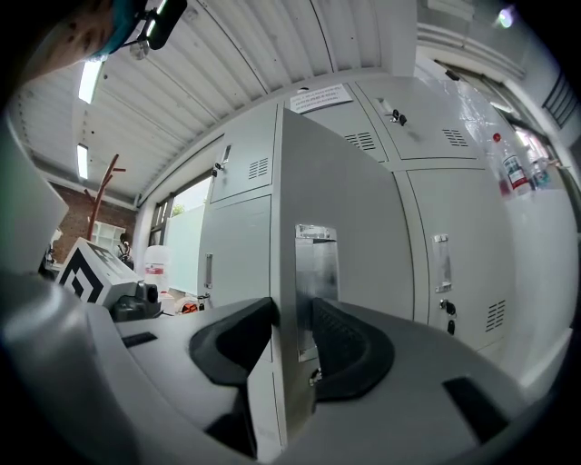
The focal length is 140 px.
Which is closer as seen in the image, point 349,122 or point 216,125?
point 349,122

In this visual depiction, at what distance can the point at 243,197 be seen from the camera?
1.255ft

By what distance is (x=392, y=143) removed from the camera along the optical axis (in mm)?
251

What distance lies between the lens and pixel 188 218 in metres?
1.858

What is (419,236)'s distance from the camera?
201mm

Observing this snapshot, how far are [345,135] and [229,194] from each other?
0.382m

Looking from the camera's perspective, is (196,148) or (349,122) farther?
(196,148)

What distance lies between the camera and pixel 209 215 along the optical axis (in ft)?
1.416

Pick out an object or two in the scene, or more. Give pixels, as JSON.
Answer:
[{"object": "metal latch plate", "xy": [316, 258]}]

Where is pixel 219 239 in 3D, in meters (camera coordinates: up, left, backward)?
(-0.024, 0.220, -0.386)

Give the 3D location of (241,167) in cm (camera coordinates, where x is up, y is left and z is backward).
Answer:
(21.5, 17.2, -42.3)

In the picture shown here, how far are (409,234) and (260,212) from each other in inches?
13.21

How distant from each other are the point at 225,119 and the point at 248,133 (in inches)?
56.21

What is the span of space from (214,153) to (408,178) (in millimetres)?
2096

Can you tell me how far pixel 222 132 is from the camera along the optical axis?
1.358m

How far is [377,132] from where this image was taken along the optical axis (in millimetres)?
271

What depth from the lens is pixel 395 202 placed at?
8.40 inches

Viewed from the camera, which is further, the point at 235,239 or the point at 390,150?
the point at 235,239
